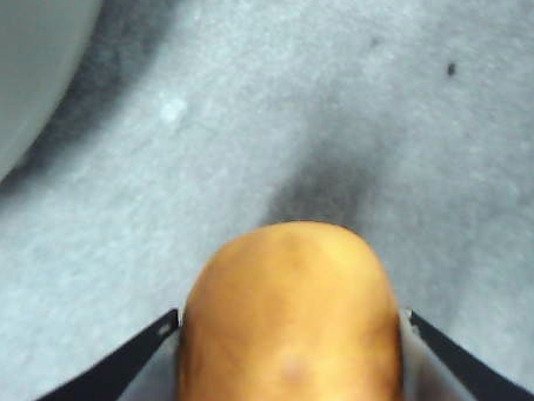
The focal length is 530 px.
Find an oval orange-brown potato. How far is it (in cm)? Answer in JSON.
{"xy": [289, 349], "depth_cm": 10.7}
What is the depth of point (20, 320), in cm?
18.4
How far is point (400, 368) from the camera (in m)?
0.12
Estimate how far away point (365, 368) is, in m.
0.11
